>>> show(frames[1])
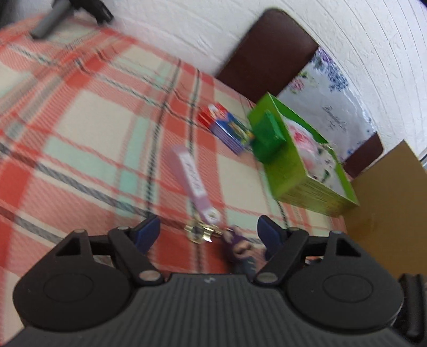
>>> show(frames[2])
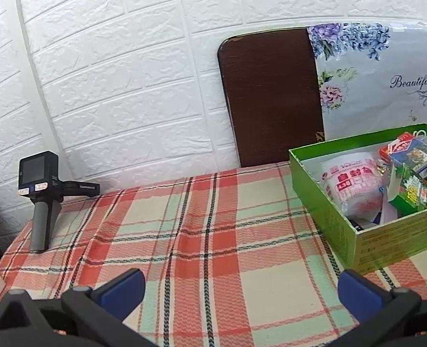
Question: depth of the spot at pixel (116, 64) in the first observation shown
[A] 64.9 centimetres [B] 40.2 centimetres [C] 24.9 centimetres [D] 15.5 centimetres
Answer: [C] 24.9 centimetres

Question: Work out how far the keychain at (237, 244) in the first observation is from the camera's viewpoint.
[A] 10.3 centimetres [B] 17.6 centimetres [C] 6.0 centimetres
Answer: [B] 17.6 centimetres

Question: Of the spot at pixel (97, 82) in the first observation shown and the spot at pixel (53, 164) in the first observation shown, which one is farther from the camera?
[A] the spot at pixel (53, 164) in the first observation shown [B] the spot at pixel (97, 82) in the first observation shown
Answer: [B] the spot at pixel (97, 82) in the first observation shown

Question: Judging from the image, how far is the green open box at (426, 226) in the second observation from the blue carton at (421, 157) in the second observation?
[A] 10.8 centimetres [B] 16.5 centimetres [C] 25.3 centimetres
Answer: [A] 10.8 centimetres

